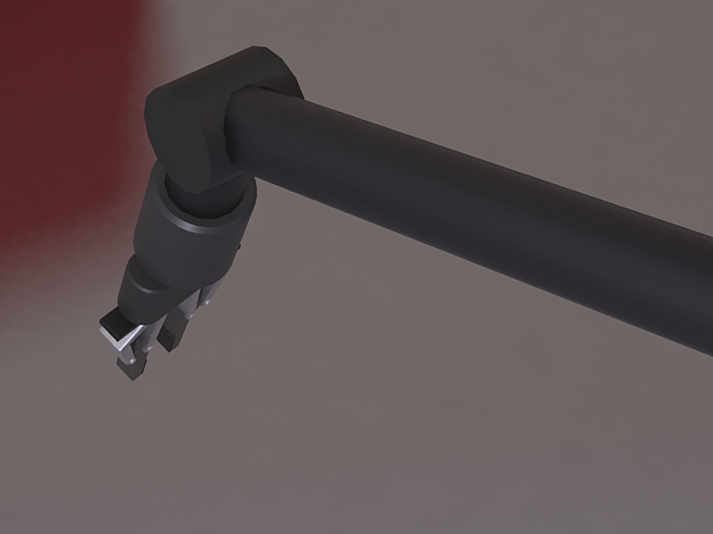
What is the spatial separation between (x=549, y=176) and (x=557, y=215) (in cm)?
192.2

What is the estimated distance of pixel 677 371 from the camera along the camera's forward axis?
7.946 feet

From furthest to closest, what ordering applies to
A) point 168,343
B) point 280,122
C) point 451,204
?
point 168,343 → point 280,122 → point 451,204

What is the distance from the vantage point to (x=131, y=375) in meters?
1.251

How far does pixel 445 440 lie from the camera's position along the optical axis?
2318mm

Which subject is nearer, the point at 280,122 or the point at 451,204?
the point at 451,204

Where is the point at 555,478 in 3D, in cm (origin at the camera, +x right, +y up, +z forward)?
(24.1, -25.6, 227.6)

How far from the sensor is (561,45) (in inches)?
117.34

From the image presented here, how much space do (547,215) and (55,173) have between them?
1953mm

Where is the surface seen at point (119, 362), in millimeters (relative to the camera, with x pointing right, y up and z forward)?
(-158, -64, 1252)

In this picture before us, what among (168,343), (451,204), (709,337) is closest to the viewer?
(709,337)

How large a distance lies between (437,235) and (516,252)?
0.172 feet

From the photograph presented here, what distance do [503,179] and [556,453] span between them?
1.494 meters

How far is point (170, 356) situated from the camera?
2.418 meters

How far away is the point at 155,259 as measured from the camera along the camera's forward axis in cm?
109.9

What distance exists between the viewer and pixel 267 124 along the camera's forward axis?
952 millimetres

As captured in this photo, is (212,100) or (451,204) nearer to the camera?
(451,204)

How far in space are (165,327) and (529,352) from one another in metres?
1.240

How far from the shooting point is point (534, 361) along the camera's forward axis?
7.971ft

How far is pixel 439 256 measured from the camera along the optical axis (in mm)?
2582

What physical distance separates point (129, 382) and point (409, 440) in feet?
1.199

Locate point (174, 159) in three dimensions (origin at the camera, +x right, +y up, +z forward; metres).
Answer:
(-0.098, 0.057, 1.005)

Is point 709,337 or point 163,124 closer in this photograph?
point 709,337
